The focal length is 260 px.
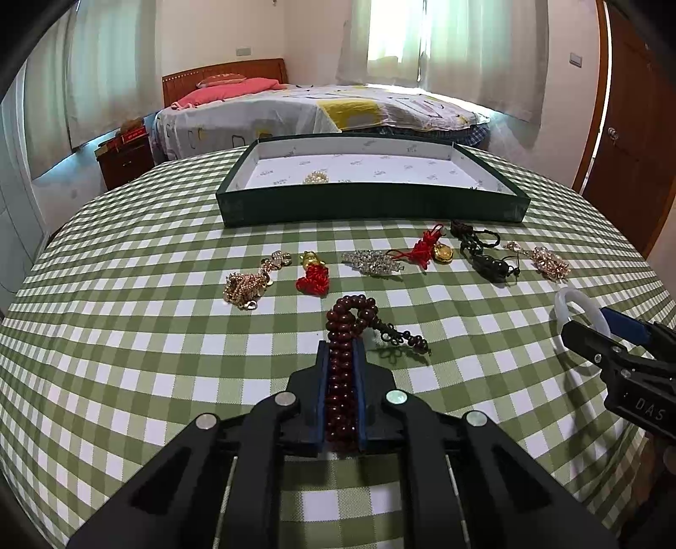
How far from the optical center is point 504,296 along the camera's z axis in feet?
0.547

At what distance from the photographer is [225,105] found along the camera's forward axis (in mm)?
738

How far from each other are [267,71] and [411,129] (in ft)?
7.570

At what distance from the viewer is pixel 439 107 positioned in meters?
1.063

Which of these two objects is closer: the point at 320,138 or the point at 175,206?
the point at 175,206

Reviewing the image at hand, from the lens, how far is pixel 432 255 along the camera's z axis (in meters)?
0.194

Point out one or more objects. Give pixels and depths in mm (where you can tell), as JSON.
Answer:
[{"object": "dark red bead bracelet", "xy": [352, 311]}, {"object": "dark cord pendant", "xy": [485, 261]}, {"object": "green tray", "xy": [372, 207], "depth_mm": 222}, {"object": "silver brooch", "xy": [372, 261], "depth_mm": 181}]

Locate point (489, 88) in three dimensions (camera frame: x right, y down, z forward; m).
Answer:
(0.927, -1.225, 1.068)

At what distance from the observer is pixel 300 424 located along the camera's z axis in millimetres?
65

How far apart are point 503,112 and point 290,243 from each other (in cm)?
178.4

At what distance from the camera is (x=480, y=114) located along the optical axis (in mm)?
1246

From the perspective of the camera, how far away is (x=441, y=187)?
211 mm

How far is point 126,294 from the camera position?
157mm

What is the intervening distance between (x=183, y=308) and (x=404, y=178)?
11.37 inches

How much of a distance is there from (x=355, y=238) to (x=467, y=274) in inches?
3.70

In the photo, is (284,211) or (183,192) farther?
(183,192)

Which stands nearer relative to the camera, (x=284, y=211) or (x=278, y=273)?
(x=278, y=273)

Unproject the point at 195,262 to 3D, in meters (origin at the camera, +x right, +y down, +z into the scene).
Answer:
(-0.118, -0.018, 0.185)
